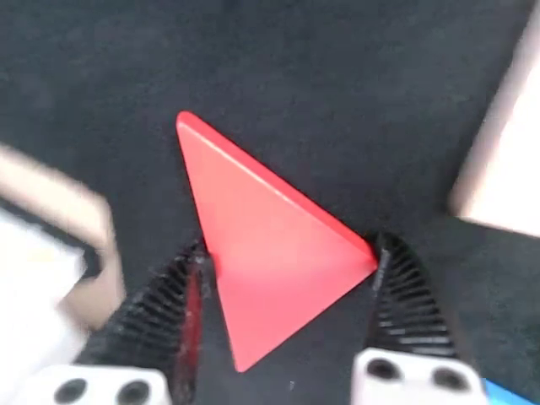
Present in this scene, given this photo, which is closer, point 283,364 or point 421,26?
point 421,26

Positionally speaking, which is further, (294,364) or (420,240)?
(294,364)

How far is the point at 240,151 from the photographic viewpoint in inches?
4.10

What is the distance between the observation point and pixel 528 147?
9.2cm

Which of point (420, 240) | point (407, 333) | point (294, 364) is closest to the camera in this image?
point (407, 333)

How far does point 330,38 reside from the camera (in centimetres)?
9.1

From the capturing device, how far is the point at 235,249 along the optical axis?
0.116 metres

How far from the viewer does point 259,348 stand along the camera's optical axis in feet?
0.456

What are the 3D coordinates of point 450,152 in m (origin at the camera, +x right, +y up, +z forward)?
(0.049, 0.012, 0.102)

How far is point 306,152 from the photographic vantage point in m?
0.106

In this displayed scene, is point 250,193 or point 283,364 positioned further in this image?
point 283,364

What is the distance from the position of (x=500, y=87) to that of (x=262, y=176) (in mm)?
62

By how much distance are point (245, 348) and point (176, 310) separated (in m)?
0.056

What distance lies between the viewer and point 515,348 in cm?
13.7

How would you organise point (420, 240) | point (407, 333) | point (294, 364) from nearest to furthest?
point (407, 333)
point (420, 240)
point (294, 364)

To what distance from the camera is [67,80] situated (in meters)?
0.101

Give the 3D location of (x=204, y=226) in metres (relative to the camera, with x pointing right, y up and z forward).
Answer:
(-0.018, -0.009, 0.114)

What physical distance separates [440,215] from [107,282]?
0.116 meters

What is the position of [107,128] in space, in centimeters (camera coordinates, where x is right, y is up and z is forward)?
(-4.4, 1.9, 10.7)

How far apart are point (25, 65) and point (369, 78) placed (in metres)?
0.088

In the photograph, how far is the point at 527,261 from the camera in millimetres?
119

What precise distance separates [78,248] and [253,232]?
0.063 m

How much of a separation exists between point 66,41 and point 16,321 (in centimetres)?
9.4
